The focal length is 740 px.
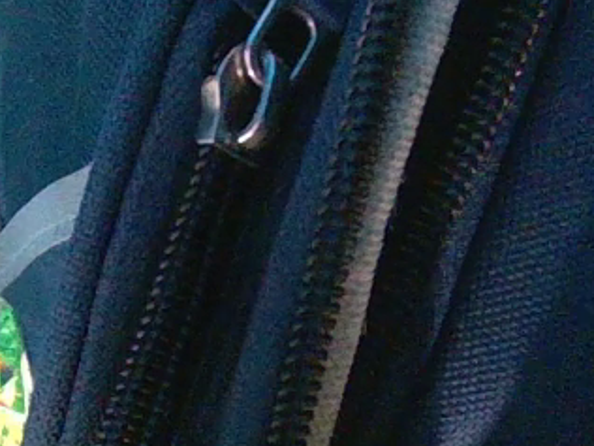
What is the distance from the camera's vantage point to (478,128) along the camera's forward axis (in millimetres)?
73

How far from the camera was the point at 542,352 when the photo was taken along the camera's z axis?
75mm

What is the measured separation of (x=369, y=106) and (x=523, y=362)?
0.030 meters

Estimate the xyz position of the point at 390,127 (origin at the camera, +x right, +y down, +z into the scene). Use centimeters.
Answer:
(0.8, -0.9, 6.8)

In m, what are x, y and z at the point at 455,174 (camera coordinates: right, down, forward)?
(0.015, -0.005, 0.074)

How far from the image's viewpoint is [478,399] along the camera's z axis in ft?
0.250

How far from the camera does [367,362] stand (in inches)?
3.08

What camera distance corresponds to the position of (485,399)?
76 millimetres

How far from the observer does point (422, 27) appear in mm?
68

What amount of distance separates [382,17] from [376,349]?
33 mm

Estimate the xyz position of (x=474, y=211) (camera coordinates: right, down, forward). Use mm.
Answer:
(17, -1, 75)

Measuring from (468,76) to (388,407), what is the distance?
3.5 centimetres

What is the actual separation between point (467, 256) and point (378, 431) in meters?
0.021

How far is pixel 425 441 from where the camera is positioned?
0.078 m

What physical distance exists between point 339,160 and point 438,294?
18 mm

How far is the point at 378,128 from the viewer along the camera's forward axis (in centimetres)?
6.8

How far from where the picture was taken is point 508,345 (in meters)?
0.075

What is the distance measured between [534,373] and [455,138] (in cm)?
2.5
